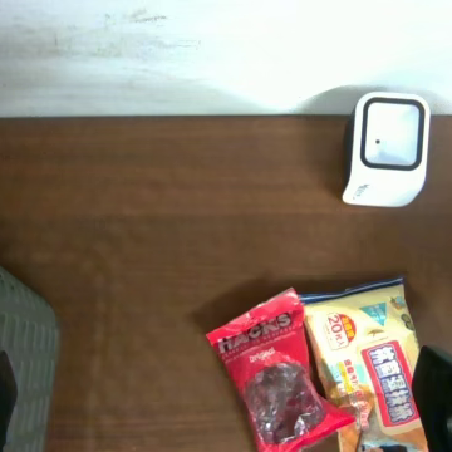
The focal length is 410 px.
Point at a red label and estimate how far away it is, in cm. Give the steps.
Pixel: (384, 358)
Edges: (380, 344), (404, 423)
Apparent span = √((404 - 380)² + (423 - 344)²) = 83 px
True span ≈ 8.4 cm
Distance = focal length · true span / apparent span = 410 · 8.4 / 83 = 41.5 cm
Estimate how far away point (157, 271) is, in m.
0.522
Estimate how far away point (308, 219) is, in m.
0.543
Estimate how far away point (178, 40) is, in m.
0.464
